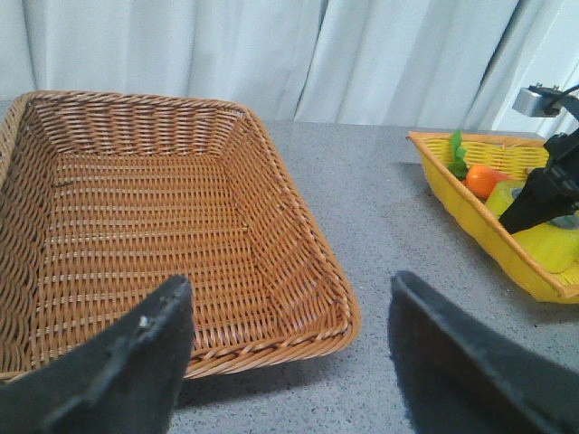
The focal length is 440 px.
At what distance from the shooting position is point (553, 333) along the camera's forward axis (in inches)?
16.70

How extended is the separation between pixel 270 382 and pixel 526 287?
0.893 ft

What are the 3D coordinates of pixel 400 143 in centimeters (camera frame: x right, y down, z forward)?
(17.4, -8.8, 70.4)

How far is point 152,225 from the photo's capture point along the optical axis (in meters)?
0.401

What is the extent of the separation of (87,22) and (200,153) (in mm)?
185

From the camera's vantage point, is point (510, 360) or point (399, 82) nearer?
point (510, 360)

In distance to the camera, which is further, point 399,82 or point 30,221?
point 399,82

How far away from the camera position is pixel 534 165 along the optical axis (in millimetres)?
640

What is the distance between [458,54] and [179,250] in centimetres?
56.9

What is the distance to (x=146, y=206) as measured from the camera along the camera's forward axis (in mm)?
420

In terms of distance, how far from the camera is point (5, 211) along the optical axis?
0.318 metres

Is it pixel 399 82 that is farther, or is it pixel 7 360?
pixel 399 82

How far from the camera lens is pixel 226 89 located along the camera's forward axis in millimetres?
604

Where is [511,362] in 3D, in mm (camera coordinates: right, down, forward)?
(35, 26, 70)

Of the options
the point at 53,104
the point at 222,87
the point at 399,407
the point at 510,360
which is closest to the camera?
the point at 510,360

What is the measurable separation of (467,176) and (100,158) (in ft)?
1.437

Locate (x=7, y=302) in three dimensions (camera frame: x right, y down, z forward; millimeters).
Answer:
(-176, 64, 281)

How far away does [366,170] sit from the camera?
23.80 inches

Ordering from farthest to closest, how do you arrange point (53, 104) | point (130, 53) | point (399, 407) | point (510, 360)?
1. point (130, 53)
2. point (53, 104)
3. point (399, 407)
4. point (510, 360)

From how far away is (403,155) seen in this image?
670mm

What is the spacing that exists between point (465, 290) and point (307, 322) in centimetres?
20.3

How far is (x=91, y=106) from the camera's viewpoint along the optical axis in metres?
0.447

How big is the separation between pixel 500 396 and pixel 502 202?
477 millimetres
